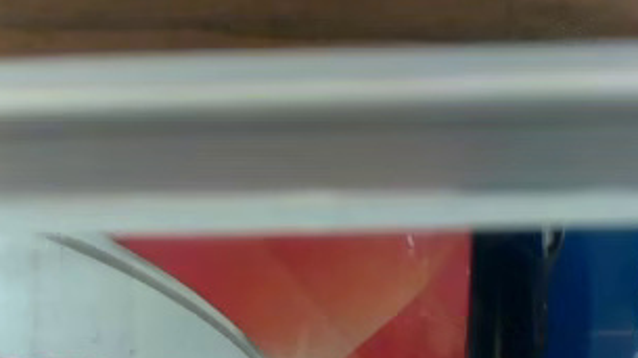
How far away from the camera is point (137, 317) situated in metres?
0.076

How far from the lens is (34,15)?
0.112 metres

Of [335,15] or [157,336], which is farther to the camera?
[335,15]

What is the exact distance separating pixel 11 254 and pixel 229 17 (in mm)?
60

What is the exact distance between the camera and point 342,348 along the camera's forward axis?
0.258 ft

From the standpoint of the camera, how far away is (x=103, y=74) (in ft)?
0.375

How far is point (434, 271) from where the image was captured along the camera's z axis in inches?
3.12

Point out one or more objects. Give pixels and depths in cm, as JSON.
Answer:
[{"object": "red box", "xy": [218, 312], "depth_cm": 7.7}]

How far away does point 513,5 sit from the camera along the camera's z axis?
122mm

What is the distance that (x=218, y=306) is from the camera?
0.077 metres

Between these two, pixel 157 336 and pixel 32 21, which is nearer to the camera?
pixel 157 336

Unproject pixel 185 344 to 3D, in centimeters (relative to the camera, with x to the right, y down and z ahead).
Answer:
(-1.5, 1.9, 7.6)

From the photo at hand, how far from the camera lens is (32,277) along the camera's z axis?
74 millimetres

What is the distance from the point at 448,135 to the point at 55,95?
0.069m

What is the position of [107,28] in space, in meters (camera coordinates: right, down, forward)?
(-0.037, -0.026, 0.114)

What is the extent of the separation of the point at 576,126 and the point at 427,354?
0.062 m

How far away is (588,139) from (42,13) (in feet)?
0.318
